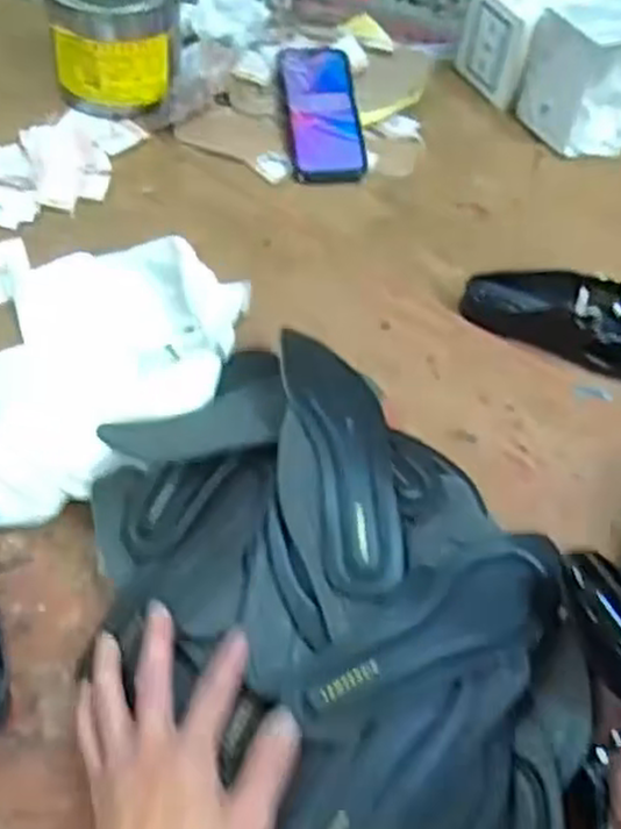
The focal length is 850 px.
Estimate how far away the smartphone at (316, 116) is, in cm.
89.3
